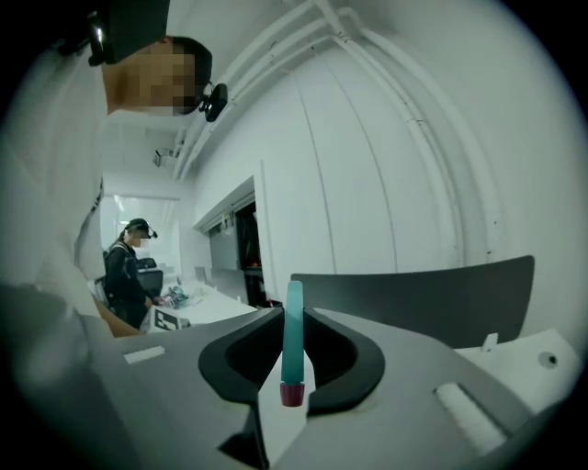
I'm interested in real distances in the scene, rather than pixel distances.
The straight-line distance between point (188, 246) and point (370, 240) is 8.6 ft.
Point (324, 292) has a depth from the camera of 1.5 ft.
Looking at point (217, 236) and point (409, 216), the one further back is point (217, 236).
